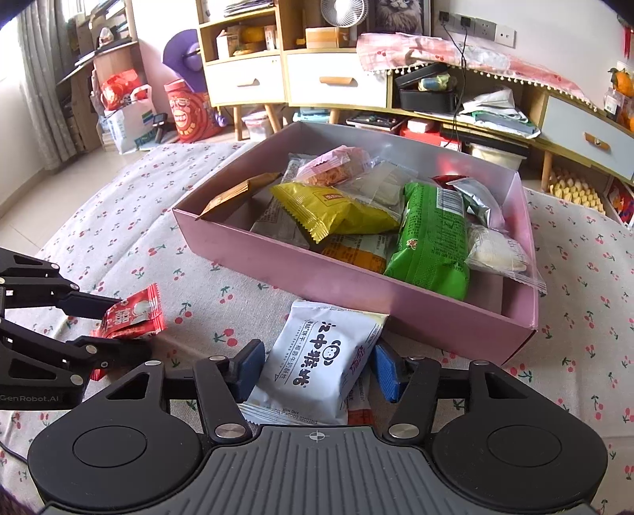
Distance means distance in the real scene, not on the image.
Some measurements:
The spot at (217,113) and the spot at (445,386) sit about 1.46 meters from each other.
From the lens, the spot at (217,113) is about 1.20 meters away.
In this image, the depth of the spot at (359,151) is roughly 0.25 meters.
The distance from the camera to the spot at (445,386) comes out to 0.08 meters.
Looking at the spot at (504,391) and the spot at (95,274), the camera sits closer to the spot at (504,391).
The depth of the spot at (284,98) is 0.99 meters.
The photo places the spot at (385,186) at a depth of 0.22 meters.
